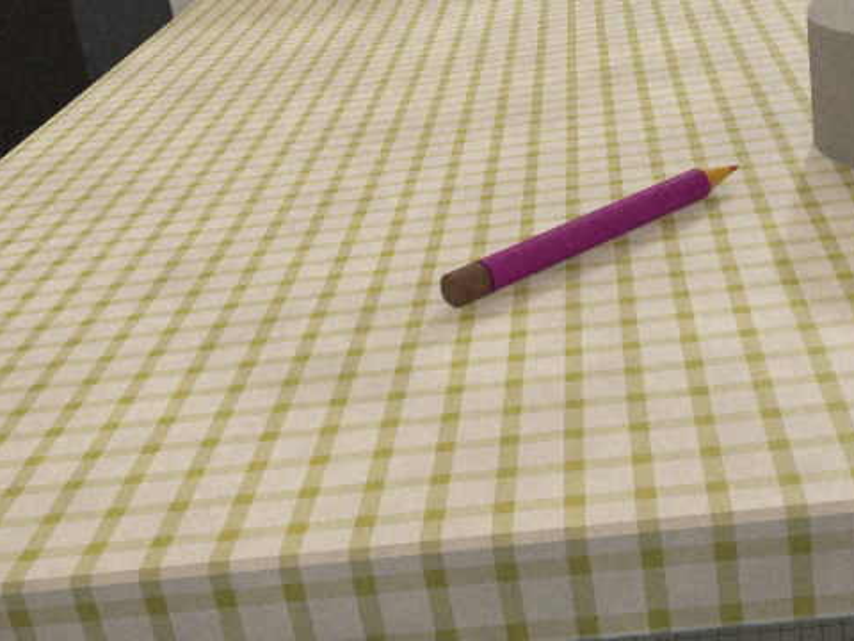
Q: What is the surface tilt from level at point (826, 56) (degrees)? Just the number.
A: 90
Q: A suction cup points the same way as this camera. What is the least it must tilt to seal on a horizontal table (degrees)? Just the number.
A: 67
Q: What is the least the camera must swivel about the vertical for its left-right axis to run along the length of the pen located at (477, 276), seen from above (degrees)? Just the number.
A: 37
